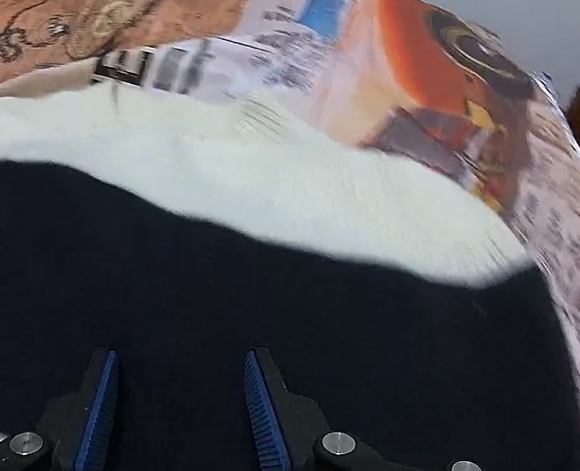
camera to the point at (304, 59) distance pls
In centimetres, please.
30.1 cm or so.
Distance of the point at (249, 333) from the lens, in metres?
The point at (249, 333) sits about 0.132 m away.
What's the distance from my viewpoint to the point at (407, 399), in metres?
The camera is 0.122 m from the point at (407, 399).
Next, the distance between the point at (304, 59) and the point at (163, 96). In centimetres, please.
10.5 cm
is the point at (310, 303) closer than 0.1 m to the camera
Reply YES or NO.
NO
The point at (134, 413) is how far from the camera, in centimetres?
Its depth is about 10.8 cm.
